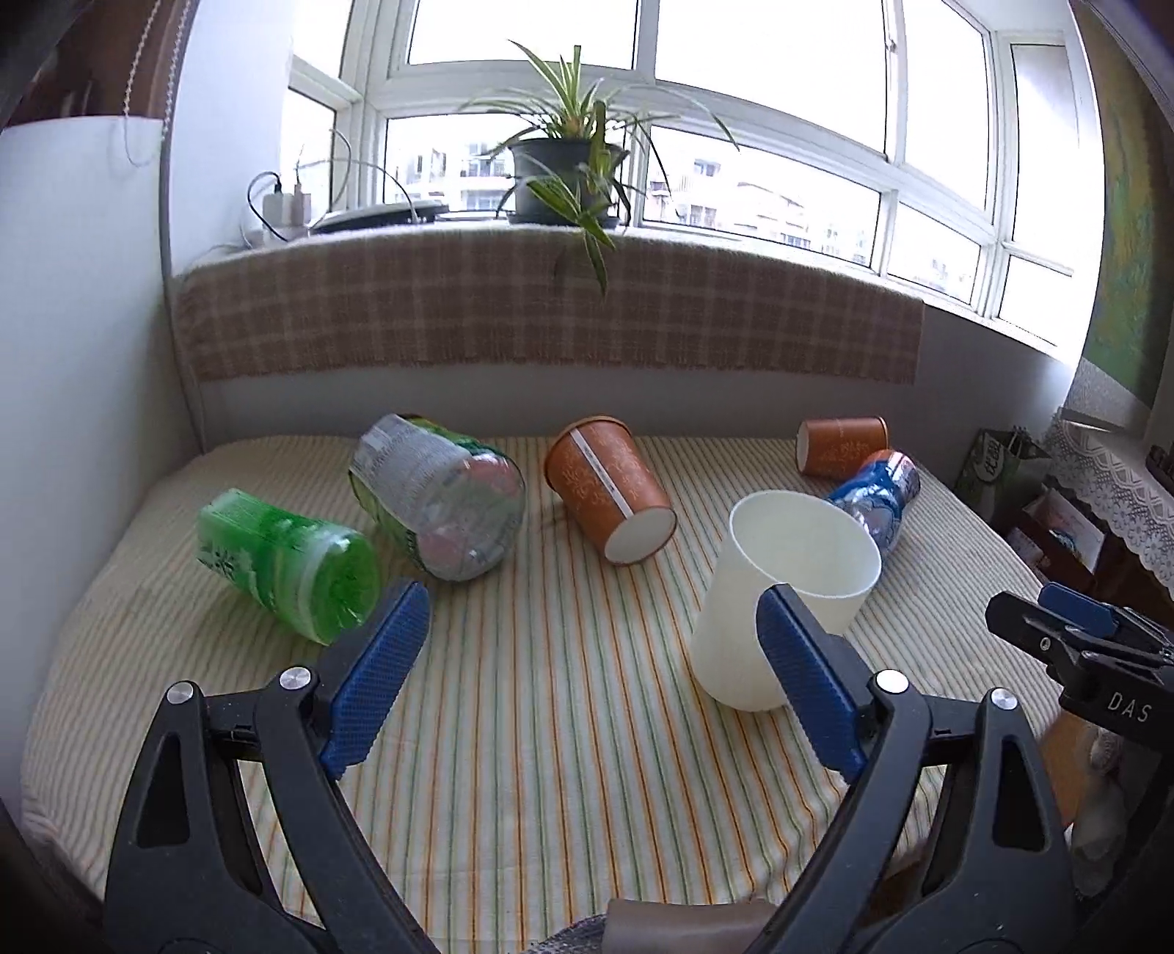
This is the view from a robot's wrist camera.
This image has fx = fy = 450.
<question>Tell me how far into the scene the large orange paper cup at pixel (596, 468) sits, measured from the camera. Use mm.</question>
<answer>284mm</answer>
<question>how long is the large orange paper cup at pixel (596, 468)
Use mm.</question>
<answer>102mm</answer>
<question>How broad is the large orange paper cup at pixel (596, 468) (mm)?</question>
<answer>58mm</answer>
<question>What's the range from the camera to the striped cloth at pixel (552, 766) (mm)?</question>
<answer>169mm</answer>
<question>Which is farther out, the plain white cup at pixel (792, 538) or the green bottle?</question>
<answer>The plain white cup</answer>
